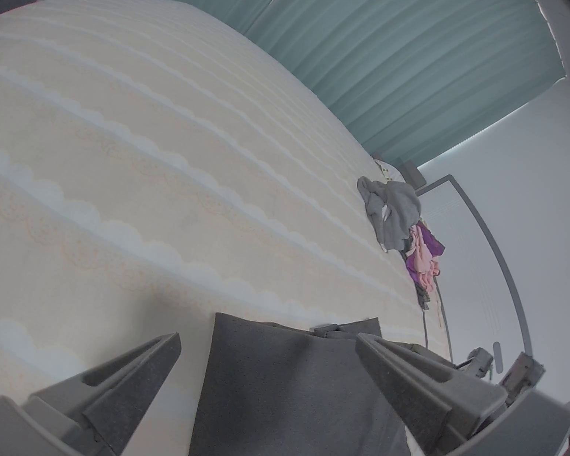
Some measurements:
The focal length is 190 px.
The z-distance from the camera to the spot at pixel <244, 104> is 0.278 meters.
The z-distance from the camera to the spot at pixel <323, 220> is 0.270 meters.
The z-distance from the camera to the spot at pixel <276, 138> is 0.290 meters.
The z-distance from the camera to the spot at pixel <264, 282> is 0.150 meters.
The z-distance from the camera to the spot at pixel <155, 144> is 0.133 meters.
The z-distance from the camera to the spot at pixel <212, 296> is 0.114 meters.
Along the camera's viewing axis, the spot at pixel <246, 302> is 0.129 meters out.
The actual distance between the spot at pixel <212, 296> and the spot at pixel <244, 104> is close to 0.295 meters.
